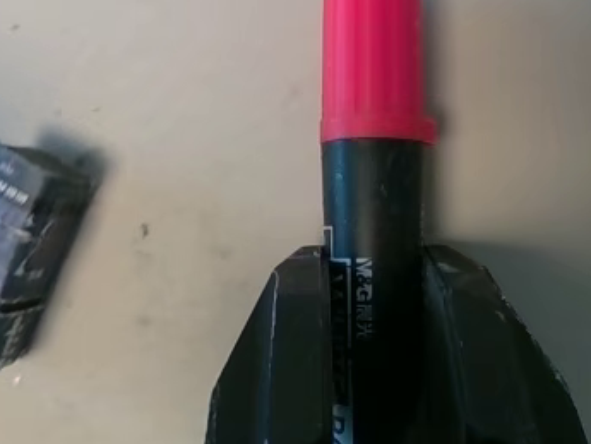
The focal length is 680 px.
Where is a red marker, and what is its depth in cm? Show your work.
Location: (374, 43)
Opposite edges: (328, 252), (422, 252)
Span in the image = 422 - 328 = 94 px
Physical span ≈ 1.6 cm
Distance from the camera = focal length × physical span / span in the image = 680 × 1.6 / 94 = 11.6 cm
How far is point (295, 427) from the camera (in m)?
0.08
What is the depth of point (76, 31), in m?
0.14
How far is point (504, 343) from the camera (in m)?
0.09
